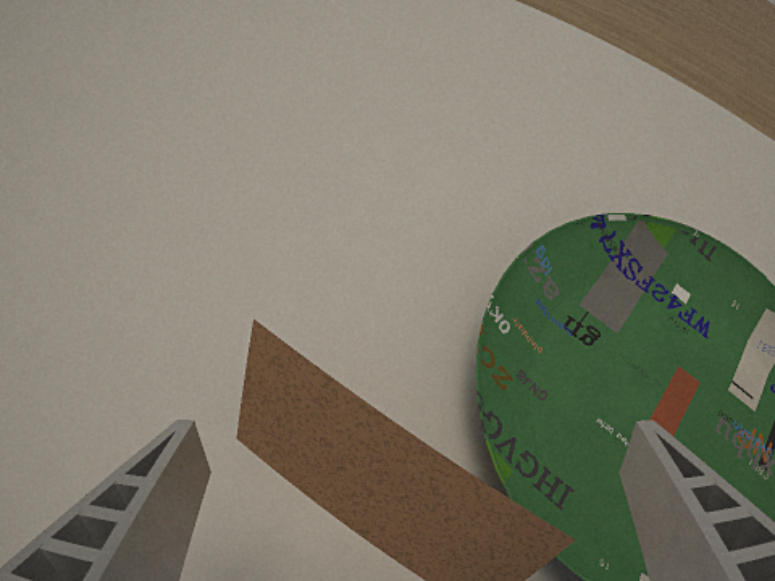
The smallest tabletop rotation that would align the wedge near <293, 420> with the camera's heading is 58 degrees.
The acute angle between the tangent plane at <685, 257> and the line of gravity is 58 degrees.
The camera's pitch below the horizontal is 57 degrees.
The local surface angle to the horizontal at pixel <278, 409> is 67 degrees.
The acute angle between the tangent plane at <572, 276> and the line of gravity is 62 degrees.
